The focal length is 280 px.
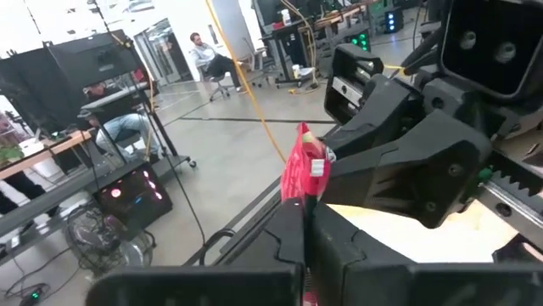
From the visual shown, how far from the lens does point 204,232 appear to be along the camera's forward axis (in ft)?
6.884

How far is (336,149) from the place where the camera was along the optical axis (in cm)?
13.9

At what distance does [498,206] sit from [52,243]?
3.295 meters

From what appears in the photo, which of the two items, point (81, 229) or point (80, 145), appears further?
point (80, 145)

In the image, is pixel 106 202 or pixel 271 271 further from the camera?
pixel 106 202

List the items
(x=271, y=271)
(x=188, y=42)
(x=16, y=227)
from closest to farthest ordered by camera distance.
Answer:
1. (x=271, y=271)
2. (x=16, y=227)
3. (x=188, y=42)

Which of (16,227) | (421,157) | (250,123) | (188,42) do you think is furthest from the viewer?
(188,42)

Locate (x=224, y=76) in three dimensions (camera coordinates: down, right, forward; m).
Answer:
(-1.733, -1.079, 6.015)

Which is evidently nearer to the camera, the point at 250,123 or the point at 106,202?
the point at 106,202

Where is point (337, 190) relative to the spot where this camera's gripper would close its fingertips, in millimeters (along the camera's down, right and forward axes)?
(-2, 20, 22)

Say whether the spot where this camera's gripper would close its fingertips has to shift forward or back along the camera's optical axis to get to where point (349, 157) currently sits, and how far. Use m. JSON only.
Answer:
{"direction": "forward", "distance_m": 0.023}

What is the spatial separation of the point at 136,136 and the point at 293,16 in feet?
11.214

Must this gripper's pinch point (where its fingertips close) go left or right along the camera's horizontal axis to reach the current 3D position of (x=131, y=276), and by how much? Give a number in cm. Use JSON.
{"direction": "left", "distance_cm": 2.8}

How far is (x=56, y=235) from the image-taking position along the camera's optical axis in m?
2.617

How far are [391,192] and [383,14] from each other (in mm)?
6626

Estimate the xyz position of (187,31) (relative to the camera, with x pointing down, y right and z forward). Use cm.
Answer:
(-266.5, -184.7, 582.7)

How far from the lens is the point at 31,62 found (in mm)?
2293

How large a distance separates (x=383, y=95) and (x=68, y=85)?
296.1cm

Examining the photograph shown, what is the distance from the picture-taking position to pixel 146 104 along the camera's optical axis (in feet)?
9.472

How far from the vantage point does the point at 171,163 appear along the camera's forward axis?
3.130 meters

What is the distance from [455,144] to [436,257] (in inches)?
12.22

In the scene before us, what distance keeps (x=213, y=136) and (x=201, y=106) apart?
215.1 centimetres

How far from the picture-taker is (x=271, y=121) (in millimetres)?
3846

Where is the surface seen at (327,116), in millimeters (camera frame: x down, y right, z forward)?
(-480, 653, 3365)

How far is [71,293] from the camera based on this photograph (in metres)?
1.853

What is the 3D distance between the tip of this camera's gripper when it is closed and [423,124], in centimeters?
7.6

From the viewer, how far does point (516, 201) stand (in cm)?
12.2
